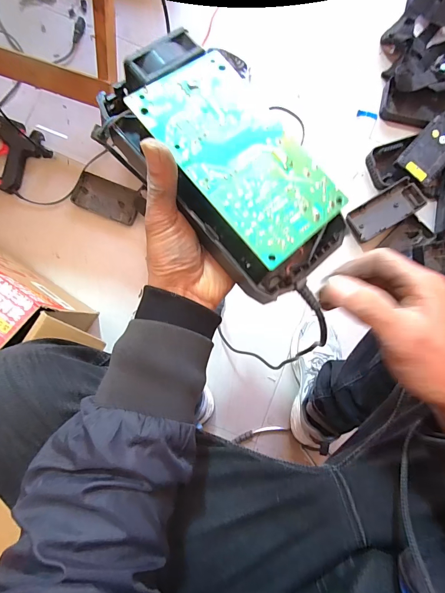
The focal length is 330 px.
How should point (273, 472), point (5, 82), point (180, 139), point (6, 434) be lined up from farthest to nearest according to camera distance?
1. point (5, 82)
2. point (273, 472)
3. point (6, 434)
4. point (180, 139)

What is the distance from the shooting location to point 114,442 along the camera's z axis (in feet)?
0.768

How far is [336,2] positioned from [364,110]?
307mm

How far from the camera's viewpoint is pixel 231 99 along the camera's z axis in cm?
25.3

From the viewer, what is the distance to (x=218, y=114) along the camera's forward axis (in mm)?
249

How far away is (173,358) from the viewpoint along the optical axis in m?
0.264

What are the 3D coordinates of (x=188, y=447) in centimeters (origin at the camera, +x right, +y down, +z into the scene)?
(-2.8, 12.4, 27.4)

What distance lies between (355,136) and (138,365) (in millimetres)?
827

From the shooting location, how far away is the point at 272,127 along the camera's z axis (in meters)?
0.257

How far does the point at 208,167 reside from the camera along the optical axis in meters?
0.237

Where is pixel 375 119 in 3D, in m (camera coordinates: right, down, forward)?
(0.377, -0.435, 0.821)

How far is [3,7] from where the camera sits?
2.662 feet

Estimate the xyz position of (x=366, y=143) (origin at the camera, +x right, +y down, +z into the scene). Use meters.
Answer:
(0.354, -0.377, 0.821)

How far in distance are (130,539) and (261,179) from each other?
26.9 cm

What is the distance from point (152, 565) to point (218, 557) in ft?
0.306

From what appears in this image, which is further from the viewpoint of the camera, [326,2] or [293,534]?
[326,2]

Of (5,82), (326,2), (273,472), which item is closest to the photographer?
(273,472)

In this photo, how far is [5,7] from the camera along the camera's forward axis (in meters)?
0.811

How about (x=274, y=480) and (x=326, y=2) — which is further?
(x=326, y=2)

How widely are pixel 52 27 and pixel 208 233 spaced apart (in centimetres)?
91.4

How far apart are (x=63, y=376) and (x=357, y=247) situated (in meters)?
0.726

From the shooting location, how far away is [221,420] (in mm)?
779

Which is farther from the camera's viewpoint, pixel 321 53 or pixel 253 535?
pixel 321 53
